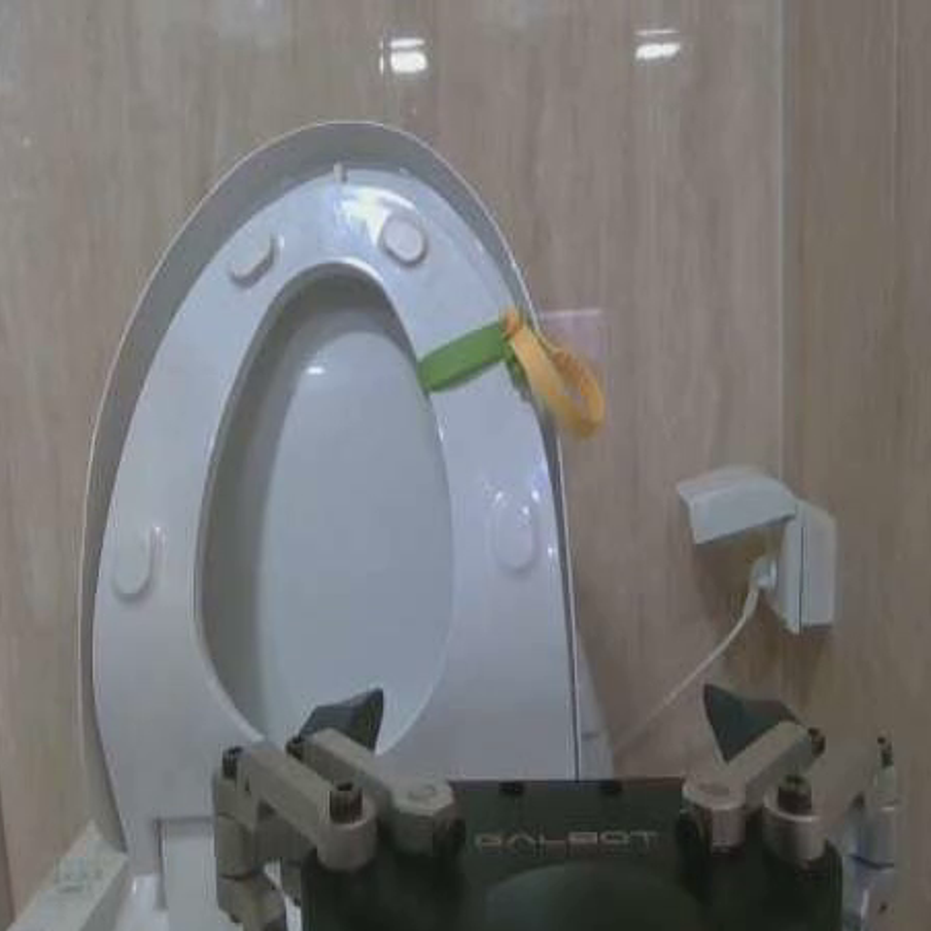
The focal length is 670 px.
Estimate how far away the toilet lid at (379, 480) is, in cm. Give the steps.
Actual size ≈ 38.3 cm
Endpoints: (87, 507), (556, 465)
Apparent size = √((556 - 87)² + (507 - 465)²) = 471 px
Distance = focal length × actual size / apparent size = 670 × 38.3 / 471 = 54.5 cm
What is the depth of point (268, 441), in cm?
58.9
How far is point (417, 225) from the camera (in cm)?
56.5
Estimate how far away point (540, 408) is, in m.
0.525
